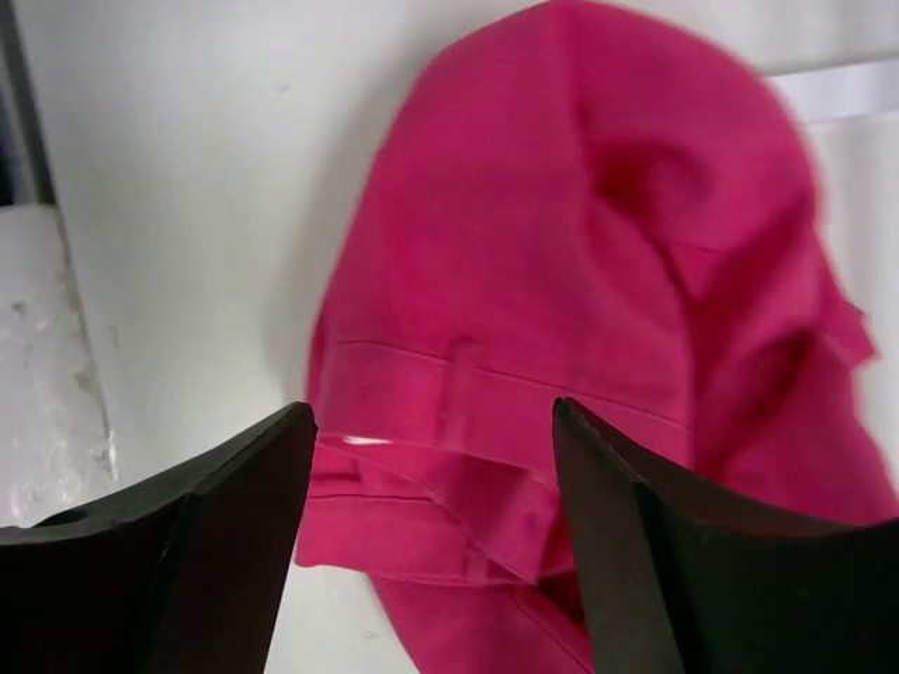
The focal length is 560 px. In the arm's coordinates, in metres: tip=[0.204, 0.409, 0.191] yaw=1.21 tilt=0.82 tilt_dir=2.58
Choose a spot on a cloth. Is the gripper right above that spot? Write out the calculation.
Cloth: pixel (585, 221)
Spot straight below the gripper: (398, 371)
Error right in the image ≈ 0.083 m
Error up in the image ≈ 0.063 m
Image right, in the arm's axes = (cos(yaw), sin(yaw)) = (cos(1.21), sin(1.21)) = (0.353, 0.936)
Image up, in the arm's axes = (-sin(yaw), cos(yaw)) = (-0.936, 0.353)
Move = error right × image right + error up × image up = 0.083 × (0.353, 0.936) + 0.063 × (-0.936, 0.353) = (-0.030, 0.100) m
Goal = tip + move = (0.204, 0.409) + (-0.030, 0.100) = (0.174, 0.509) m
Length of the move = √((-0.030)² + 0.100²) = 0.104 m
Lined up (within 0.02 m)? 0.104 ≥ 0.02, so no
